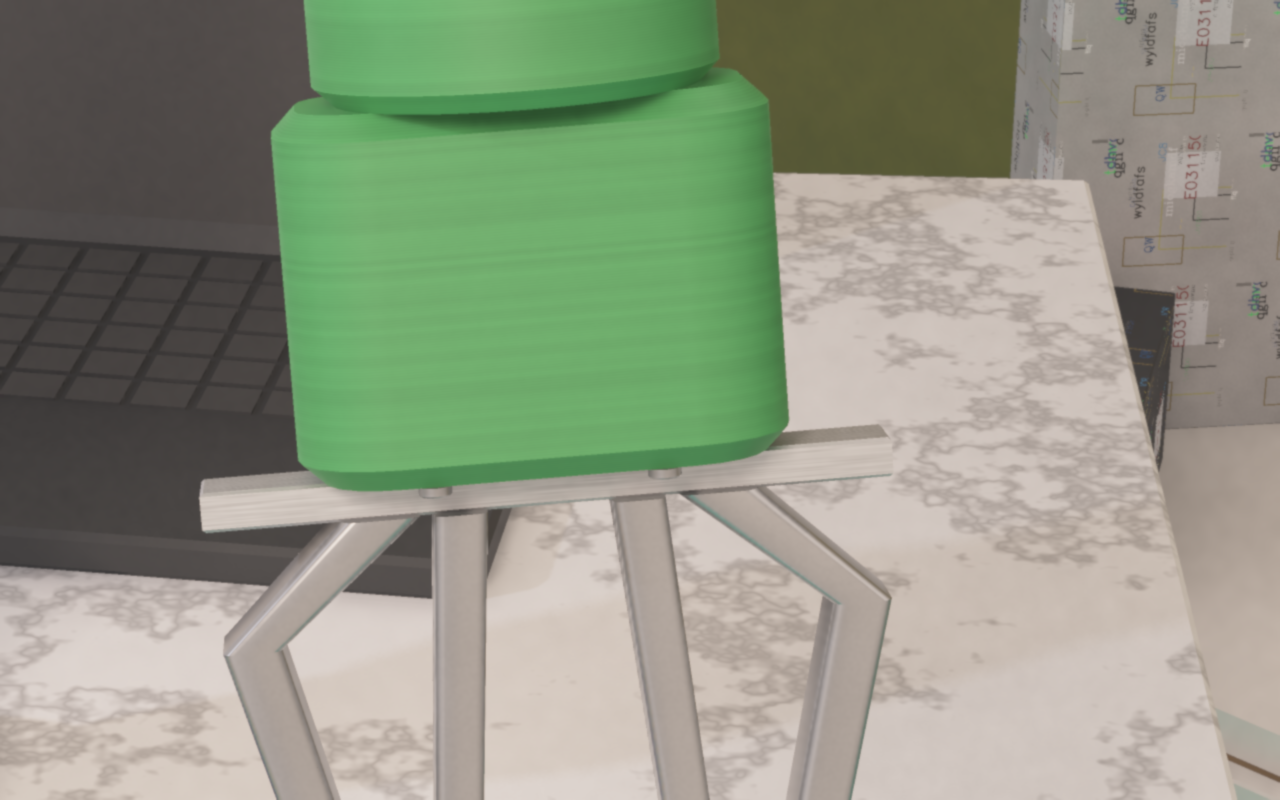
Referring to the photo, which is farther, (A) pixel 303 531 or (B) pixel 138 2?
(B) pixel 138 2

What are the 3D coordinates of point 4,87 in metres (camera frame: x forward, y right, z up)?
(1.387, -0.195, 0.096)

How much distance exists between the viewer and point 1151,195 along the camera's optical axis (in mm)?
1834

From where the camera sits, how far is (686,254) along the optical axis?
2.156 feet

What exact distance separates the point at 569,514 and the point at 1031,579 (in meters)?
0.130

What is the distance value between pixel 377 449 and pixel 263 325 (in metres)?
0.677

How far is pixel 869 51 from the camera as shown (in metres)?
3.639

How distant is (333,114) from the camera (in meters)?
0.657

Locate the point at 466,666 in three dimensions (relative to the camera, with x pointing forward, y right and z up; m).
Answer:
(0.676, -0.026, -0.040)

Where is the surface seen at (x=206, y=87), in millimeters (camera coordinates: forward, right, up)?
(1380, -133, 96)

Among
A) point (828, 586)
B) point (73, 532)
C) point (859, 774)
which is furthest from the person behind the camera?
point (73, 532)

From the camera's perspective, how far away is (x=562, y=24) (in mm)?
640

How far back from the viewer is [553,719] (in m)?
1.139

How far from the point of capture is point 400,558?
1.195 meters

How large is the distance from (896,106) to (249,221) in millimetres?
2282

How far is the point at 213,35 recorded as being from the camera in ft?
4.521

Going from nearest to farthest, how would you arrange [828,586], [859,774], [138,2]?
1. [828,586]
2. [859,774]
3. [138,2]

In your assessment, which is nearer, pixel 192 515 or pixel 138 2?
pixel 192 515

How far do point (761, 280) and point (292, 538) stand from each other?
55.3cm

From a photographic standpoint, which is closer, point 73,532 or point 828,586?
point 828,586

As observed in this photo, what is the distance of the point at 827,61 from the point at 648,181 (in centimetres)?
303.4

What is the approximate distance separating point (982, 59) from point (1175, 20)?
5.761ft

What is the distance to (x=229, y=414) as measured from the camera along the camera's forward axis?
127.5 centimetres
